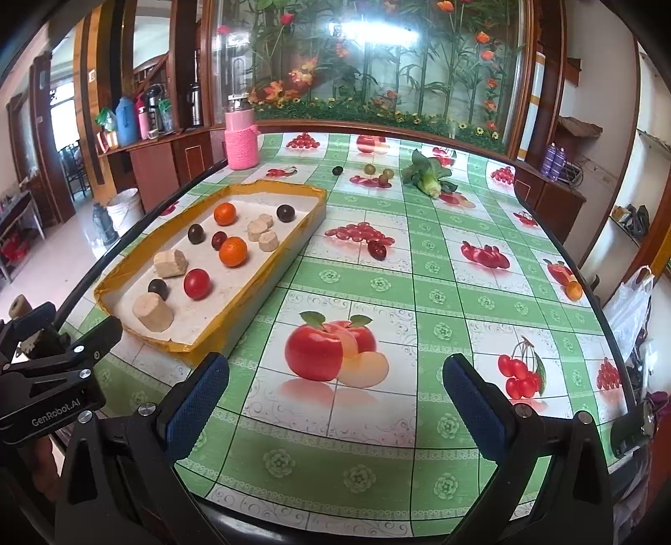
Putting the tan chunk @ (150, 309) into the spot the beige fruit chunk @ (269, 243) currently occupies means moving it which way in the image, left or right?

Right.

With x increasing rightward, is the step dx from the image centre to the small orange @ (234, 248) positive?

No.

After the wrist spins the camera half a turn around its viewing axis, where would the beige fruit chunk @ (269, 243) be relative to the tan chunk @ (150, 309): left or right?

Left.

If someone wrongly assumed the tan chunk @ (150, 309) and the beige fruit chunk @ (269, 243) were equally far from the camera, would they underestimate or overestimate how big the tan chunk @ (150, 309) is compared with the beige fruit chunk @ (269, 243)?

Overestimate.

